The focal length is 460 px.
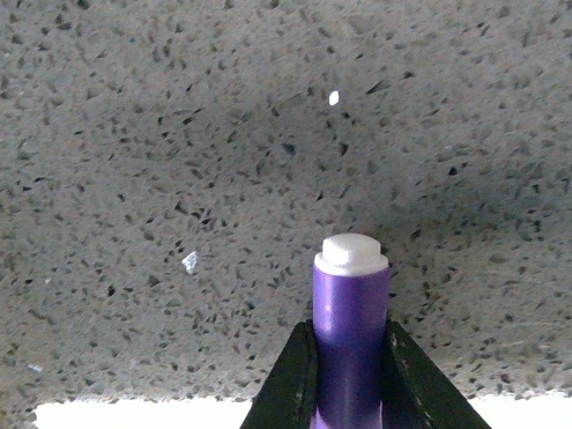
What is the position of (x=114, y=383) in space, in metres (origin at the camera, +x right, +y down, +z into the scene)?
(-0.042, 0.041, 0.111)

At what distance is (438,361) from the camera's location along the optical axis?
3.96 inches

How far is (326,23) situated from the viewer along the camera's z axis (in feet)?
0.307

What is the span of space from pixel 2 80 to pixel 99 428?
0.085 m

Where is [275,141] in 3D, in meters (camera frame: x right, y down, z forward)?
(-0.002, -0.015, 0.098)

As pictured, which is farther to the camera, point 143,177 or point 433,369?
point 143,177

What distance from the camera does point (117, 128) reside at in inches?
4.03

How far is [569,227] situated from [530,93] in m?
0.029

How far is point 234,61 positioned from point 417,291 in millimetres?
62

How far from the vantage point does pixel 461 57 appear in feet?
0.299

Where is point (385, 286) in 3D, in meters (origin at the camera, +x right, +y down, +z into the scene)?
(0.020, 0.014, 0.091)

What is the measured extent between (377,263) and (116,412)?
0.075 m

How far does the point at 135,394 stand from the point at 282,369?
0.049 metres

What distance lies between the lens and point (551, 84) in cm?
9.0

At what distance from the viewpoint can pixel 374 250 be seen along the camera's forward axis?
91 millimetres

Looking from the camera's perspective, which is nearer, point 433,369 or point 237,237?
point 433,369

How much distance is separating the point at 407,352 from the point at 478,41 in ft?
0.204

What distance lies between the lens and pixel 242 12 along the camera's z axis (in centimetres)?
9.5

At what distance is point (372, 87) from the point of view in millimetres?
94

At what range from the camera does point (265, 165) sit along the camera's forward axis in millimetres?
99

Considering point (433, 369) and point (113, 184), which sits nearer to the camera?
point (433, 369)
